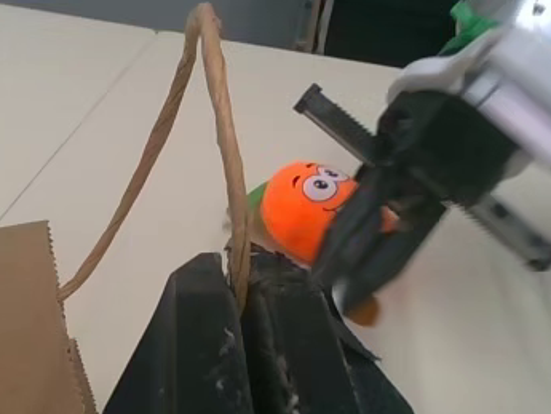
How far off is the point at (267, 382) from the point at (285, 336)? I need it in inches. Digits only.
0.2

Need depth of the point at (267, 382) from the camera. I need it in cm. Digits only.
6.5

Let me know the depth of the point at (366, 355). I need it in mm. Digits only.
72

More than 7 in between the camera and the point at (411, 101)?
Yes.

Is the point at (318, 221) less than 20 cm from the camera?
No.

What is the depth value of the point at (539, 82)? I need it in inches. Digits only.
8.4

